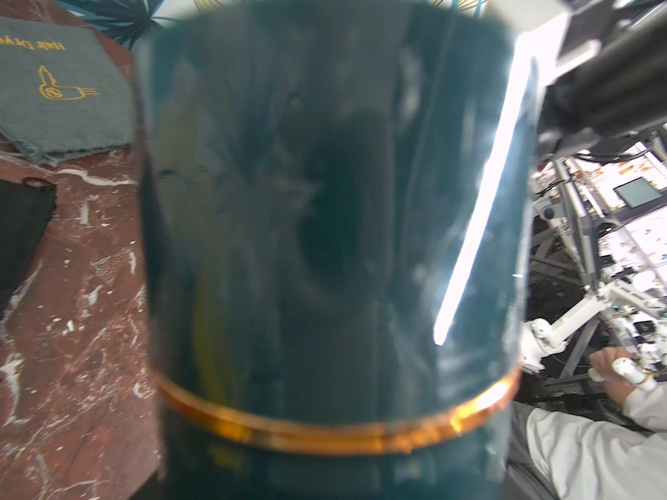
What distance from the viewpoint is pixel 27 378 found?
284 millimetres

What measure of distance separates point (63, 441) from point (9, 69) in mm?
480

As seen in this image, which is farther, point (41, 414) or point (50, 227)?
point (50, 227)

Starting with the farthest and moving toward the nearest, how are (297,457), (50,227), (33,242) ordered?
(50,227) → (33,242) → (297,457)

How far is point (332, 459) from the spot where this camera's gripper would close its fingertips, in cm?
3.9

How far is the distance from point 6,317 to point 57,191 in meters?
0.164

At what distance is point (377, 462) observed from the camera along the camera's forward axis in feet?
0.188

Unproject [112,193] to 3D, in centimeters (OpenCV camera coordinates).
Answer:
(-33.3, -8.0, 41.4)

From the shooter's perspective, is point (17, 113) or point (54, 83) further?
point (54, 83)

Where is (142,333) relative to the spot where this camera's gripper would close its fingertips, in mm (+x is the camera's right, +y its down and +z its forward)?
(-248, 53, 266)

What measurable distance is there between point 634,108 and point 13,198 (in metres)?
0.597

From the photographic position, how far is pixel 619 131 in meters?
0.201

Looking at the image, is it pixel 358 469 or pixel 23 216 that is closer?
pixel 358 469

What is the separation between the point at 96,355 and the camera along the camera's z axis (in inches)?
12.80

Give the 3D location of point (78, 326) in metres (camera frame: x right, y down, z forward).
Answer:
(-0.303, 0.085, 0.326)

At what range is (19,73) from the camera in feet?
1.307

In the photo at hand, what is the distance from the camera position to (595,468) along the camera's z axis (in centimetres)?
73.3

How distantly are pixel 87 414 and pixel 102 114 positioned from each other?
41.8 cm

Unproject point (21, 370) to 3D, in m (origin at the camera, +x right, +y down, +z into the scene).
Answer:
(-0.325, 0.117, 0.284)

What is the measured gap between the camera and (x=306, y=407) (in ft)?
0.199

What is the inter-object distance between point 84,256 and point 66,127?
199mm

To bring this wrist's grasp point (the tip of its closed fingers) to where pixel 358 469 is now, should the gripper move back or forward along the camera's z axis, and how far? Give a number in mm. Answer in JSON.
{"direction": "back", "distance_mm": 31}

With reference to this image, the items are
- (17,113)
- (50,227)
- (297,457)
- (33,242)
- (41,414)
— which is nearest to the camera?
(297,457)

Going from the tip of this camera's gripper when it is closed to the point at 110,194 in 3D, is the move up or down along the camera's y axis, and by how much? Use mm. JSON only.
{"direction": "up", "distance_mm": 128}

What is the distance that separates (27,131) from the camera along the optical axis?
368 millimetres

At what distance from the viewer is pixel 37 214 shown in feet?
1.100

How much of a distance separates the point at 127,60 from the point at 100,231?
366mm
